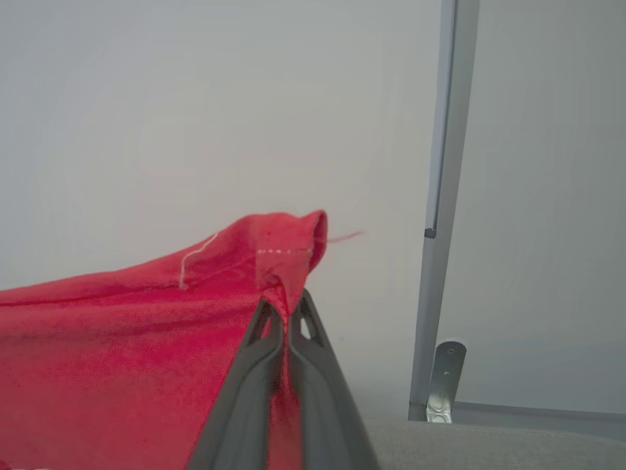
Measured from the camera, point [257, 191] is 39 centimeters away.
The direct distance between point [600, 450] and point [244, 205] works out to 43 centimeters.
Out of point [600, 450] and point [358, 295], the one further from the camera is point [358, 295].
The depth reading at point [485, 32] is 41 centimeters.
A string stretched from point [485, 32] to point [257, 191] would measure 33 centimeters.
